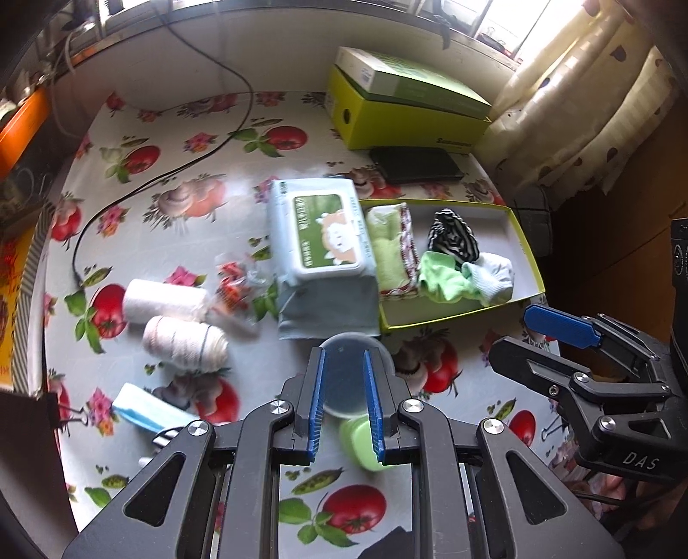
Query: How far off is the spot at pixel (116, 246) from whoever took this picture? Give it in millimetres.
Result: 246
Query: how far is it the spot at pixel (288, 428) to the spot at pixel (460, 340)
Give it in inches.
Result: 10.8
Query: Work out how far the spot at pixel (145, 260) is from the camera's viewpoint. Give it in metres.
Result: 0.251
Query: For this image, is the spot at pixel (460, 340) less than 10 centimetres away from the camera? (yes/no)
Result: no
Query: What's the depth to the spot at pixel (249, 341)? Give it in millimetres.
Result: 249
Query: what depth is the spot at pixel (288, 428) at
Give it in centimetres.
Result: 7.5
